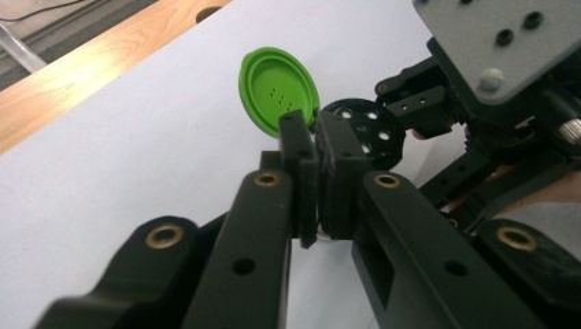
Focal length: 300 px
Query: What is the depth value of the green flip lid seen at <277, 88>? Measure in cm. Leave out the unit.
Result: 13.4
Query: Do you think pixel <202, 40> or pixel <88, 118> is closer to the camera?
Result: pixel <88, 118>
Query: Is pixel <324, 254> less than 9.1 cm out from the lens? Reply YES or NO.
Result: NO
